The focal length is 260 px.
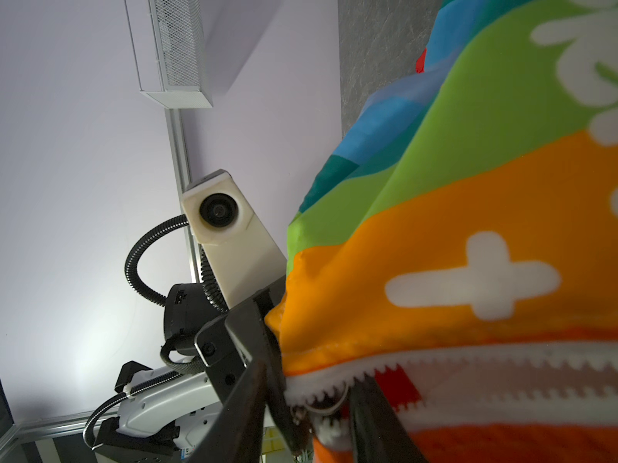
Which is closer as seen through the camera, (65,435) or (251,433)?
(251,433)

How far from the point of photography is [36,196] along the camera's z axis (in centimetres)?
58.8

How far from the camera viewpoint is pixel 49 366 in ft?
2.249

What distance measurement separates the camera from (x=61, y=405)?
0.715m

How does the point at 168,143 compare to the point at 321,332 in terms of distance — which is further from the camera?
the point at 168,143

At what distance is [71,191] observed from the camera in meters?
0.594

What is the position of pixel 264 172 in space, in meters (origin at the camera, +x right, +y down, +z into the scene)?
(-0.109, -0.138, 0.637)

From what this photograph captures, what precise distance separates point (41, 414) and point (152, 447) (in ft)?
2.332

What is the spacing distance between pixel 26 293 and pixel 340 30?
36.80 inches

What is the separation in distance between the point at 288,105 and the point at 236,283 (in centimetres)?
53.5

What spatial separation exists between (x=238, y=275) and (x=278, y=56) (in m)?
0.573

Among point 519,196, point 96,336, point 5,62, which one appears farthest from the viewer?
point 96,336

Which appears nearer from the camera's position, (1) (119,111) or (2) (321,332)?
(2) (321,332)

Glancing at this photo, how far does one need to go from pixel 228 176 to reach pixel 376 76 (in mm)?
329

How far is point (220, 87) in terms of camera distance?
584mm

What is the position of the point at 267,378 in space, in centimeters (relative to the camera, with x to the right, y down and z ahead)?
(-1.8, 6.0, 11.6)

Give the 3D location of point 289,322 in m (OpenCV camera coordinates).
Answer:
(-0.007, 0.029, 0.090)

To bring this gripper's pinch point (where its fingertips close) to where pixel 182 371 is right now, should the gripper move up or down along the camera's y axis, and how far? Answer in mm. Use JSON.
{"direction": "down", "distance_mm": 58}

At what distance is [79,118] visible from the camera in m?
0.561

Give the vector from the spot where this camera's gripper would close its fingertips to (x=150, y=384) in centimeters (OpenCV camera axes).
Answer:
(-18.7, 12.3, 21.7)

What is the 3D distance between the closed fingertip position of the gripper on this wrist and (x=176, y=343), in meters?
0.160

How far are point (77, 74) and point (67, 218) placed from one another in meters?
0.303

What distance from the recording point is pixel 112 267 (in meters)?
0.646

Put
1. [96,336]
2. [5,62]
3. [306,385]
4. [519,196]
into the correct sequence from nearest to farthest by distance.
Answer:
[519,196] < [306,385] < [5,62] < [96,336]

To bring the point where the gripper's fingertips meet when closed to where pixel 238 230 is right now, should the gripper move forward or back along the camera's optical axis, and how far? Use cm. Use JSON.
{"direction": "forward", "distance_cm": 5.8}

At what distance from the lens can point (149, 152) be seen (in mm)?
593

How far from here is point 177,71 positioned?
430 millimetres
